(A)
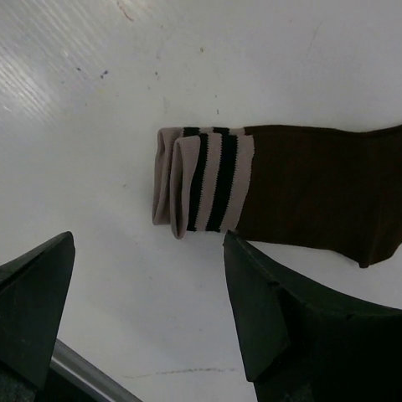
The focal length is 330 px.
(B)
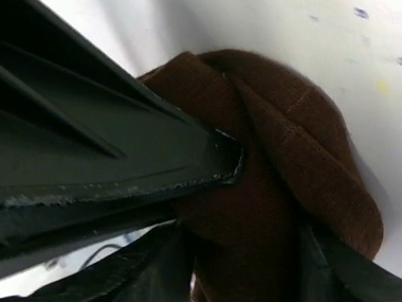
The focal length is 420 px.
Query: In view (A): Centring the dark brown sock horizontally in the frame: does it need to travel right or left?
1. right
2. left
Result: 2
